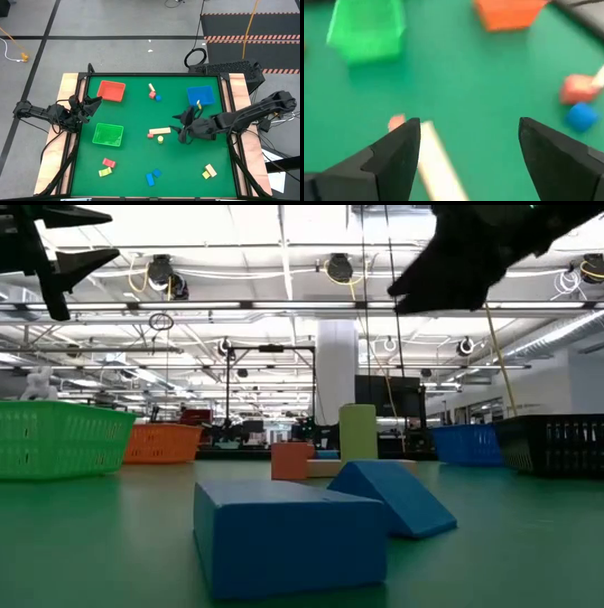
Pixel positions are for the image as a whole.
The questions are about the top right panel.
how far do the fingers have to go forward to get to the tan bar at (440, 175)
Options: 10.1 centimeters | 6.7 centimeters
10.1 centimeters
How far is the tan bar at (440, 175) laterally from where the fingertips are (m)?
0.017 meters left.
